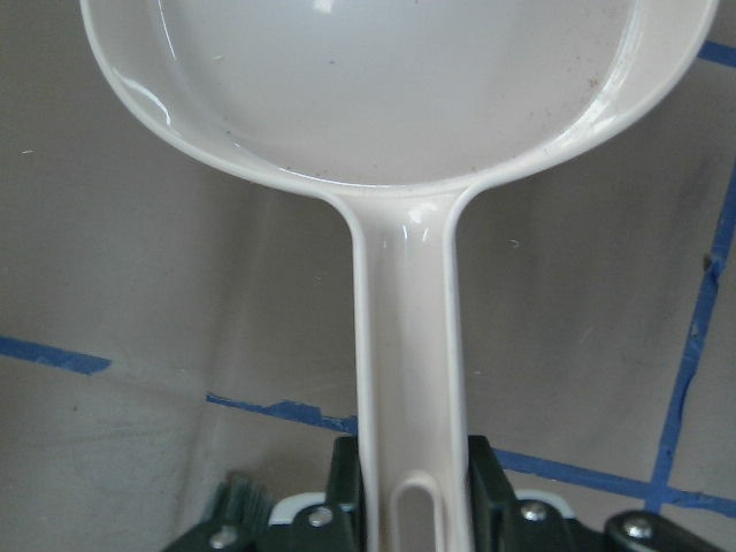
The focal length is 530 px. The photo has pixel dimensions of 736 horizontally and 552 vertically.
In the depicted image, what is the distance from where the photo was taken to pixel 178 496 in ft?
0.904

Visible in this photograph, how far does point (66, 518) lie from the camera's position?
0.274m

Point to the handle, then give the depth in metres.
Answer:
(409,345), 0.150 metres

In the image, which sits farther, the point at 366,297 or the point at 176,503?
the point at 176,503

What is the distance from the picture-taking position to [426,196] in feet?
0.507

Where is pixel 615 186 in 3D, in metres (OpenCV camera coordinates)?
(0.125, -0.046, 0.273)

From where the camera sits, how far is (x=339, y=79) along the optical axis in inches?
8.32

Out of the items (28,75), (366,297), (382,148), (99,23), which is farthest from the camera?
(28,75)

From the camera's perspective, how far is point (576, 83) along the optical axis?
20.2 centimetres

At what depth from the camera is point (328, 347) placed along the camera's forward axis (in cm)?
27.3

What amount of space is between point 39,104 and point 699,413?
0.372 metres

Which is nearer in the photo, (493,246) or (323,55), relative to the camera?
(323,55)

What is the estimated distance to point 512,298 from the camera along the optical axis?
275 mm

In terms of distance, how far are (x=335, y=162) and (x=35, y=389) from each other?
19.5 cm

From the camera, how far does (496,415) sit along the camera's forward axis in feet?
0.915

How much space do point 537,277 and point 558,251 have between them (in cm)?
1.7

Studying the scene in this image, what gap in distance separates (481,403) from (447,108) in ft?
0.496

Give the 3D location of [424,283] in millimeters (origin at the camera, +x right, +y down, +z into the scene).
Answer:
(15, 2, 151)
